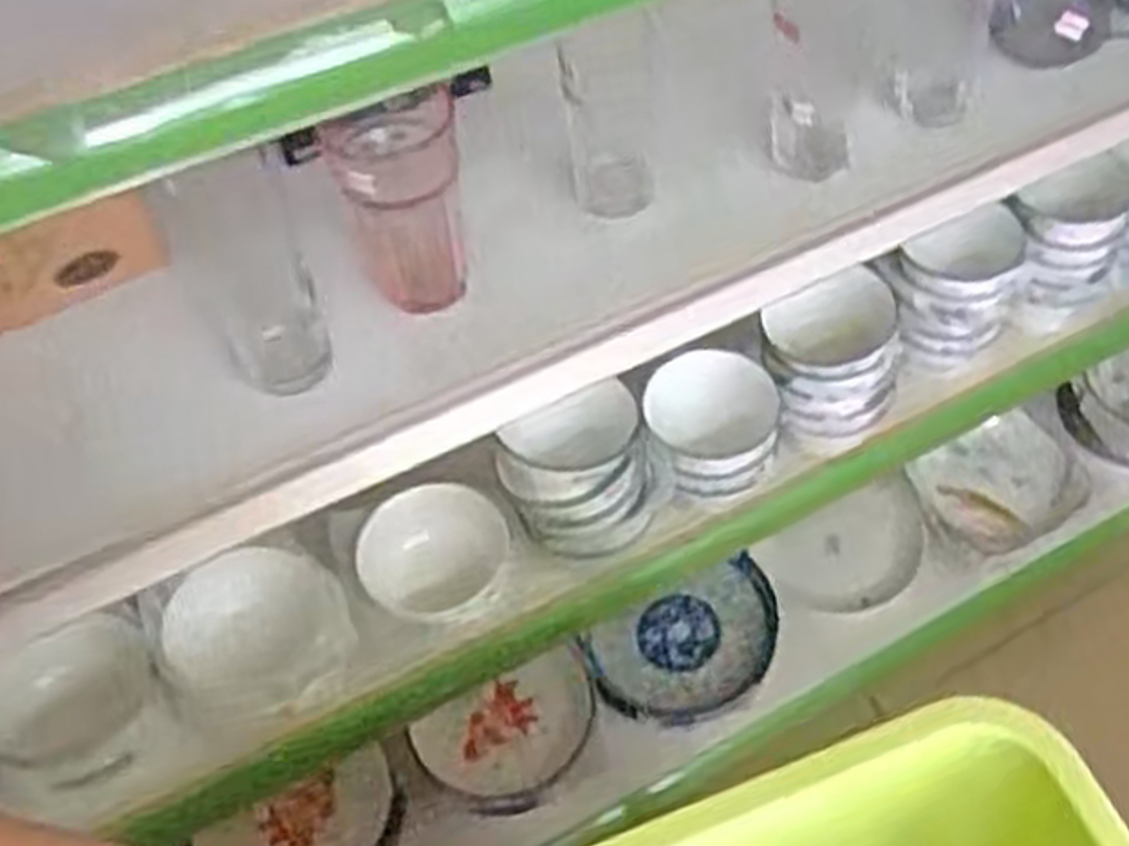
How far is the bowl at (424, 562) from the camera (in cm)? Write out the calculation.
Edge pixels: (354, 553), (513, 553)
Actual size ≈ 12.5 cm
Size in pixels = 513 - 354 = 159 px
Focal length ≈ 1320 px
Distance = focal length × actual size / size in pixels = 1320 × 12.5 / 159 = 103.8 cm
